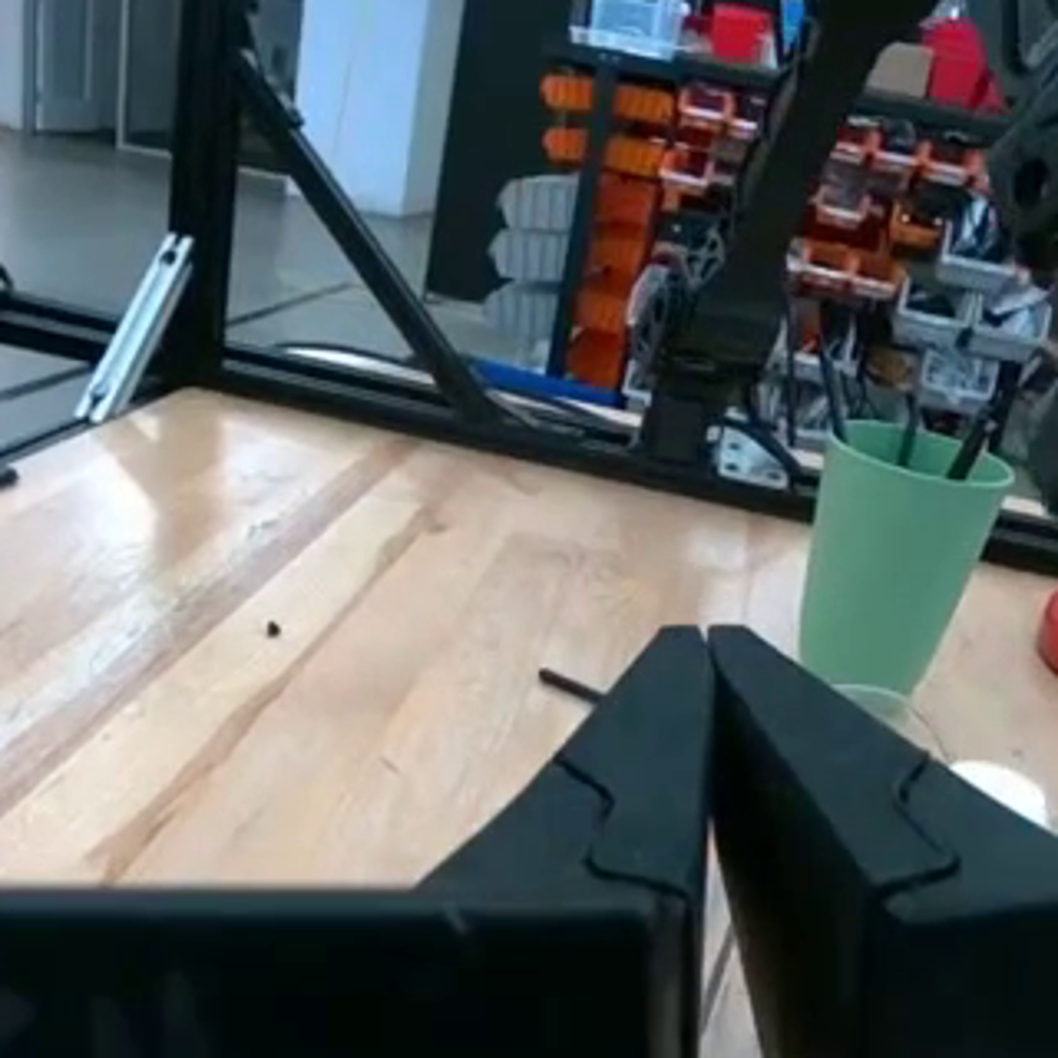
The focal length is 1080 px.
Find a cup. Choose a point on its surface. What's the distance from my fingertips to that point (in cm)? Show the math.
Where the fingertips would meet: at (700, 672), depth ≈ 10.9 cm
Cup: at (904, 524), depth ≈ 47.6 cm
Ahead = object depth − fingertip depth = 47.6 − 10.9 = 36.7 cm
Right of the fingertips ≈ 12.6 cm
Down from the fingertips ≈ -0.3 cm
Total distance = √(ahead² + right² + down²) = √(36.7² + 12.6² + (-0.3)²) = 38.8 cm
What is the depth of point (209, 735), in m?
0.406
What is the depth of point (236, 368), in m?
0.792
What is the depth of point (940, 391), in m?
2.241
